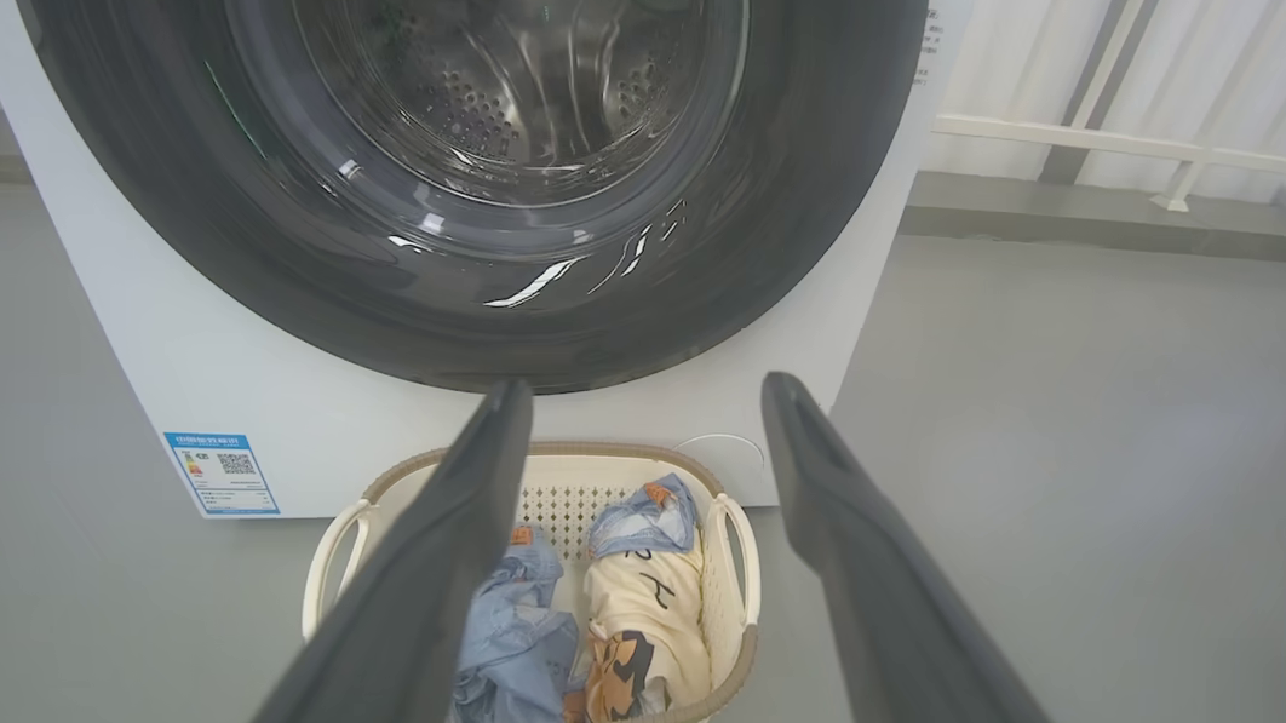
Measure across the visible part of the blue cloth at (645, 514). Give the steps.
Real span ≈ 8.8 cm
Edges: (597, 517), (695, 512)
Apparent span = sqrt((695 - 597)^2 + (517 - 512)^2) = 98 px
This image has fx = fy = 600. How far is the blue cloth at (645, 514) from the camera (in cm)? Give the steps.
Depth = focal length * real span / apparent span = 600 * 8.8 / 98 = 53.9 cm
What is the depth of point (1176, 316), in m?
1.095
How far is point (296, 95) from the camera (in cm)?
37.1
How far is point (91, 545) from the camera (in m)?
0.513
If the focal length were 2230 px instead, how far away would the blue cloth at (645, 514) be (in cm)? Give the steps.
Depth = focal length * real span / apparent span = 2230 * 8.8 / 98 = 200.2 cm
